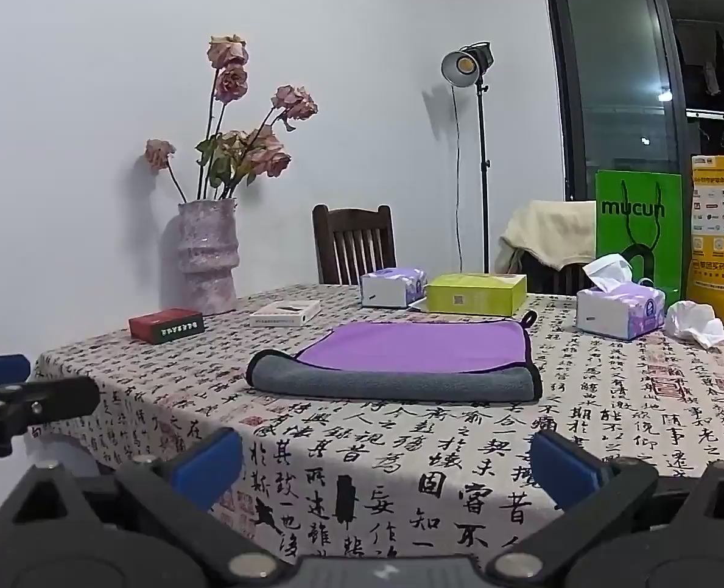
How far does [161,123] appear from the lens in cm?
88.6

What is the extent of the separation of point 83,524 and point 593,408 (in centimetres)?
40.6

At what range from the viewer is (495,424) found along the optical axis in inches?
13.90

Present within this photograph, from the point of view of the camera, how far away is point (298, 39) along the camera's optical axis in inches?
49.19

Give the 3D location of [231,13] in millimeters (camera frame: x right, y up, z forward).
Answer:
(-361, 760, 1013)

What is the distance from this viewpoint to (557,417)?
13.98 inches

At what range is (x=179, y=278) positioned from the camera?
96.2cm

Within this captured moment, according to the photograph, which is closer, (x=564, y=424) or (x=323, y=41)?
(x=564, y=424)

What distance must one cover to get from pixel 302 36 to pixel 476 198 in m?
1.190

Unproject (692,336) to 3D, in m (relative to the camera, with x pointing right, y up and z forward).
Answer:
(0.480, -0.055, 0.530)

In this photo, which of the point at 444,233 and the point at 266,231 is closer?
the point at 266,231

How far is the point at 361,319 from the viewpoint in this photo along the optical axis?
80.3 cm

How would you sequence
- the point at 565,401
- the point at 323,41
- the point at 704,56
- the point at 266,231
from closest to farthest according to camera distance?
the point at 565,401 < the point at 266,231 < the point at 323,41 < the point at 704,56

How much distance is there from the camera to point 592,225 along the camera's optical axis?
1.509 m

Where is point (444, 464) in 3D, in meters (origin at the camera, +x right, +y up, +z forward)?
(0.057, -0.120, 0.299)

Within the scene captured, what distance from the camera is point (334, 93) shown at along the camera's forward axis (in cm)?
143.1

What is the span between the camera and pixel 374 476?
0.299m

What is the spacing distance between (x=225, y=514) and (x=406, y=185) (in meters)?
1.640

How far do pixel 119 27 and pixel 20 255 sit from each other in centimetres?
52.2

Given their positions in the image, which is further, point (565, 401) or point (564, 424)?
point (565, 401)

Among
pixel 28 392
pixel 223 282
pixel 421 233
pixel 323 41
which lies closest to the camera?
pixel 28 392

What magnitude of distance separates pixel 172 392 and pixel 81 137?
1.971ft

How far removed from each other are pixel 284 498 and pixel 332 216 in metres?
1.146
